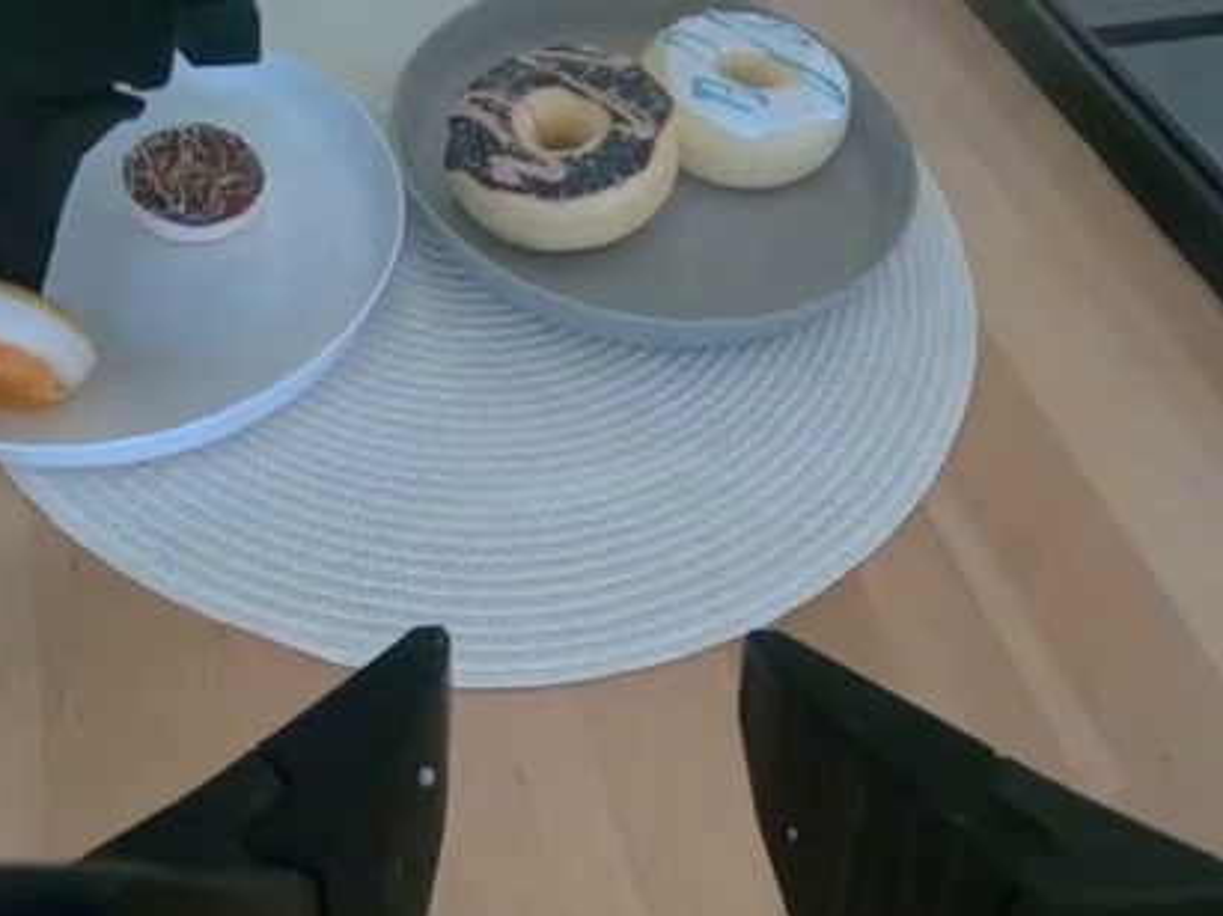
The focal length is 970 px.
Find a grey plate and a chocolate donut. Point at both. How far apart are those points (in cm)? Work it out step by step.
Grey plate: pixel (739, 263), depth ~ 34.2 cm
Chocolate donut: pixel (560, 117), depth ~ 33.7 cm
Gap across the image ~ 8.0 cm
Depth gap = 34.2 - 33.7 = 0.5 cm
Total distance = sqrt(gap across the image**2 + depth gap**2) = sqrt(8.0**2 + 0.5**2) = 8.0 cm
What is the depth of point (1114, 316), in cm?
35.5
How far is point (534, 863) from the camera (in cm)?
24.5
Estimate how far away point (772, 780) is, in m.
0.095
